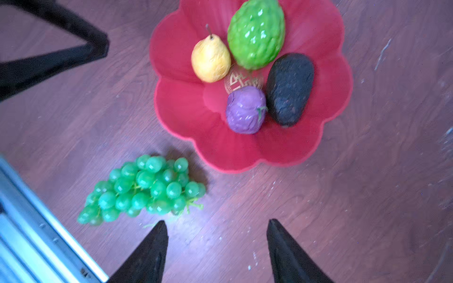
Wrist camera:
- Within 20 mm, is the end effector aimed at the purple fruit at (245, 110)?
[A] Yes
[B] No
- [B] No
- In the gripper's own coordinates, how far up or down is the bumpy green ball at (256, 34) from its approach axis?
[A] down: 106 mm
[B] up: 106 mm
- [B] up: 106 mm
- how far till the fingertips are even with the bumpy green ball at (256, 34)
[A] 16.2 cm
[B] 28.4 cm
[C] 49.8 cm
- [A] 16.2 cm
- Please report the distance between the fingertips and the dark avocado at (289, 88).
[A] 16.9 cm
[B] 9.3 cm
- [A] 16.9 cm
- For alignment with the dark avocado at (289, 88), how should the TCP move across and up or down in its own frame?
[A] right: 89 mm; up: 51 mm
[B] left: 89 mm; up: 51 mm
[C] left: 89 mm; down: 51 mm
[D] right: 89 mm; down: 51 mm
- [A] right: 89 mm; up: 51 mm
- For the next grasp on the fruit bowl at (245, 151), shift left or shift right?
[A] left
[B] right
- [B] right
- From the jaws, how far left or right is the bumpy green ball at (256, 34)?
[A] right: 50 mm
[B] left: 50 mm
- [A] right: 50 mm
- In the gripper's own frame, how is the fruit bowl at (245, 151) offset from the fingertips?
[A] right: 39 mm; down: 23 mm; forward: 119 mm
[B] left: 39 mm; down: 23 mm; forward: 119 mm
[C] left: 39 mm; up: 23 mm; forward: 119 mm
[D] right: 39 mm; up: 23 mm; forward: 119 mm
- [A] right: 39 mm; down: 23 mm; forward: 119 mm
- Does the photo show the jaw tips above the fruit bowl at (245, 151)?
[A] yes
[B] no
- [B] no
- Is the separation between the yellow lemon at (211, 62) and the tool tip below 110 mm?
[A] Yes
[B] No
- [B] No
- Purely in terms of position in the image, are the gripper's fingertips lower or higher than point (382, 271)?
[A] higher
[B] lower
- [A] higher
